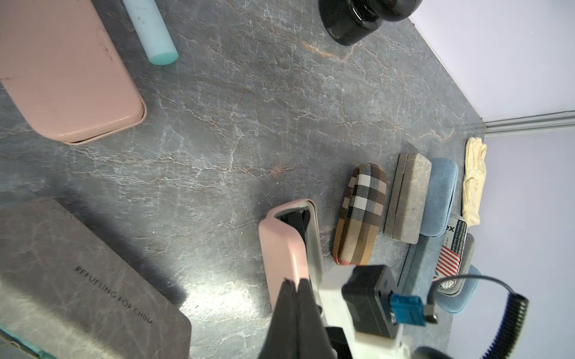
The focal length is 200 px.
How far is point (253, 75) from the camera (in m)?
0.245
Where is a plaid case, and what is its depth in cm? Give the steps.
Position in the image: (364, 197)
Edge pixels: (341, 210), (380, 219)
Apparent size = √((380 − 341)² + (219 − 210)²) = 40 px
Actual size ≈ 6.3 cm
Depth = focal length × actual size / apparent size = 200 × 6.3 / 40 = 31.5 cm
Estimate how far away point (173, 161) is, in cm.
20.5
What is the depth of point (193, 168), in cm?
21.5
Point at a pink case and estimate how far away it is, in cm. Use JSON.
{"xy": [64, 76], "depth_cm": 14.3}
